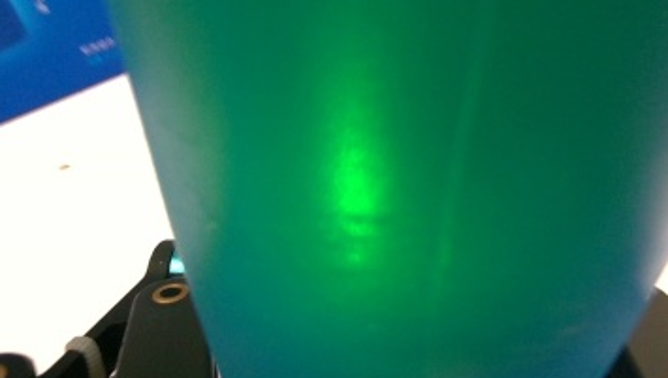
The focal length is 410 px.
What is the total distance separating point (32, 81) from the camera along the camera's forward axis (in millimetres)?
290

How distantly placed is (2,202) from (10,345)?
0.101 metres

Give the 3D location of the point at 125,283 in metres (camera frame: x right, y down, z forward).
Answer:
(-0.093, 0.042, 0.180)

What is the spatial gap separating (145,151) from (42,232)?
7.5 cm

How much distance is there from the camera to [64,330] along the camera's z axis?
163mm

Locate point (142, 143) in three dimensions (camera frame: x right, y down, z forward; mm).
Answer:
(-124, -29, 263)

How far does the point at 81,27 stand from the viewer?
0.302 meters

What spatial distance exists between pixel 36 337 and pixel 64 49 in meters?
0.227

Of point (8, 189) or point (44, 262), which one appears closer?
point (44, 262)

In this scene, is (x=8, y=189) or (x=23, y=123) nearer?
(x=8, y=189)

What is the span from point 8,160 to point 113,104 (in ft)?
0.260

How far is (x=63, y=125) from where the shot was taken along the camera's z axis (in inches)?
11.14

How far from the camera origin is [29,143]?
0.266 m

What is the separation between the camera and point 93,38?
311mm

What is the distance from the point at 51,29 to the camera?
0.940 ft

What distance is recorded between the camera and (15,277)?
184 millimetres

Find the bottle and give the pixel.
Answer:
(403, 202)

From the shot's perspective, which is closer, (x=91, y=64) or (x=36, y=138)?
(x=36, y=138)
